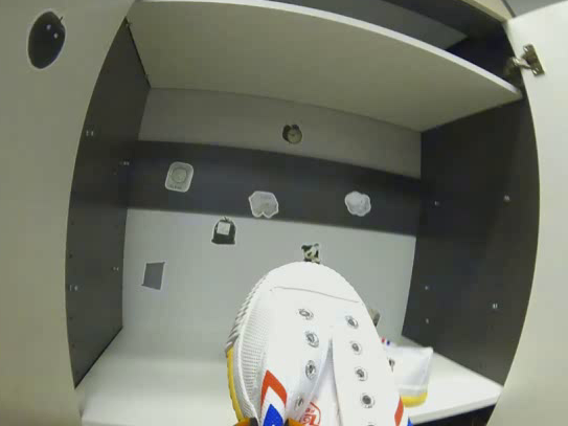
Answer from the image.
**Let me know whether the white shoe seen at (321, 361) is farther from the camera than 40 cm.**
No.

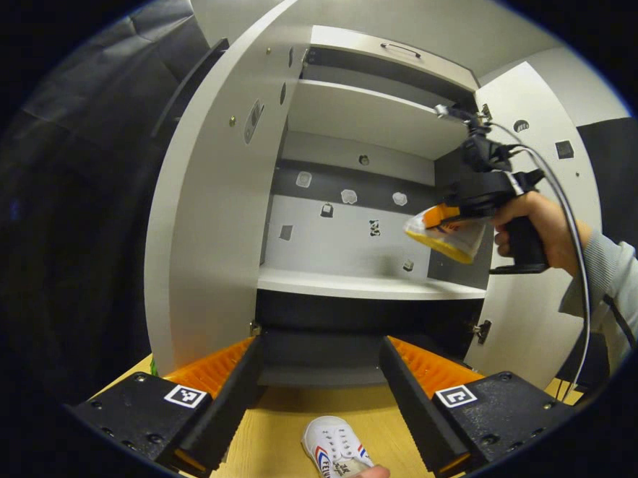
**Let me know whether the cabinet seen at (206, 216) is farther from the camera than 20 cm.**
No.

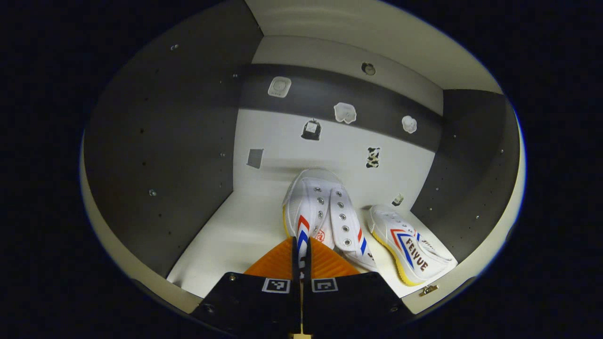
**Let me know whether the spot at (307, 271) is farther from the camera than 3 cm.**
Yes.

